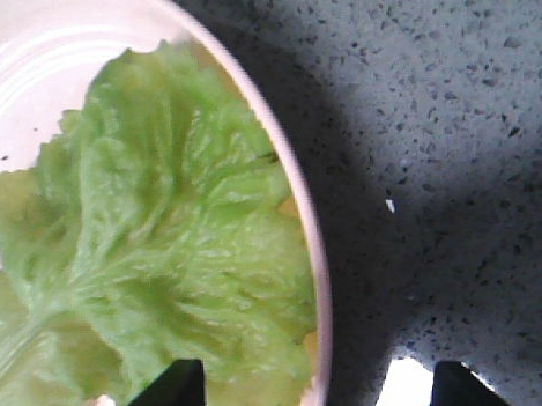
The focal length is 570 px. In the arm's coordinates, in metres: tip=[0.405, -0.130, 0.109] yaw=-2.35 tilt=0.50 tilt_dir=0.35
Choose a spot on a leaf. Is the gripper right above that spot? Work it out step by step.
Leaf: at (147, 244)
Where the gripper would land: (396, 341)
Error right in the picture: about -0.074 m
Error up in the picture: about 0.025 m
Picture right, in the arm's axes = (cos(yaw), sin(yaw)) = (cos(-2.35), sin(-2.35)) = (-0.703, -0.711)
Picture up, in the arm's axes = (-sin(yaw), cos(yaw)) = (0.711, -0.703)
Move = error right * picture right + error up * picture up = -0.074 * (-0.703, -0.711) + 0.025 * (0.711, -0.703) = (0.070, 0.035) m
Goal = tip + move = (0.405, -0.130) + (0.070, 0.035) = (0.475, -0.095) m
Length of the move = sqrt(0.070^2 + 0.035^2) = 0.078 m
Lined up (within 0.02 m)? 0.078 >= 0.02, so no
